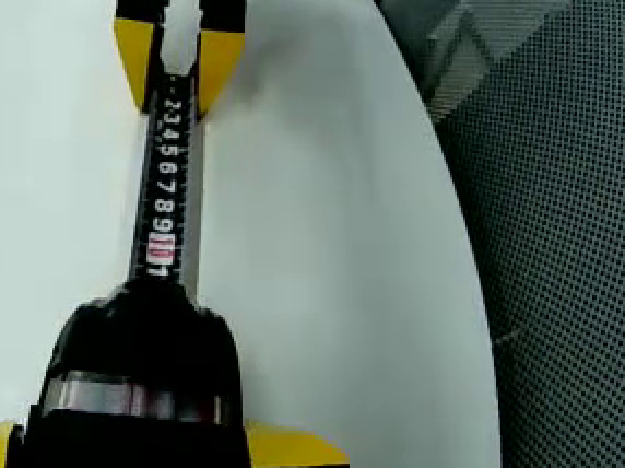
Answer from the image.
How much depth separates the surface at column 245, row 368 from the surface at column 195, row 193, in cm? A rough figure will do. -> roughly 3 cm
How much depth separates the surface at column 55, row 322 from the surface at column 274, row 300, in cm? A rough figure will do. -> roughly 3 cm
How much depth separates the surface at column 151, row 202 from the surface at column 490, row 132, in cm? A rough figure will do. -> roughly 8 cm
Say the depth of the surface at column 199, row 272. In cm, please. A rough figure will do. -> roughly 19 cm
